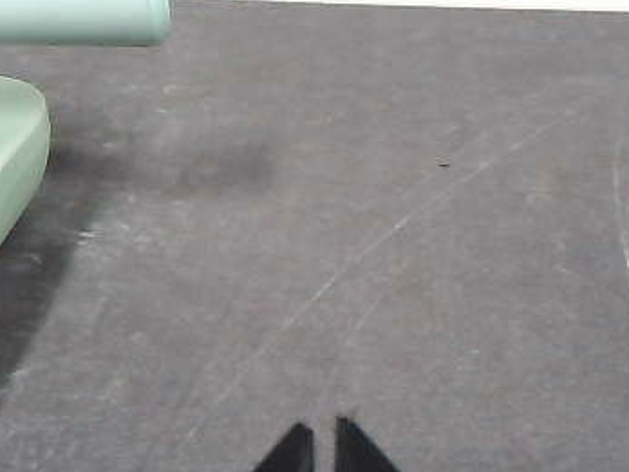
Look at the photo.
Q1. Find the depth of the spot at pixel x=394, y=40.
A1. 61.8 cm.

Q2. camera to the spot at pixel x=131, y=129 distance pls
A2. 47.7 cm.

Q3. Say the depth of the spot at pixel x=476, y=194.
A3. 42.2 cm.

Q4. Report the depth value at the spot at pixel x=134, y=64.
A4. 56.5 cm.

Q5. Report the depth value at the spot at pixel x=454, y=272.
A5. 36.2 cm.

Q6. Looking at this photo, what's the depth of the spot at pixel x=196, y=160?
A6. 44.6 cm.

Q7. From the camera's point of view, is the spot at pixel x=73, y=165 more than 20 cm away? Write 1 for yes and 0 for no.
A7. 1

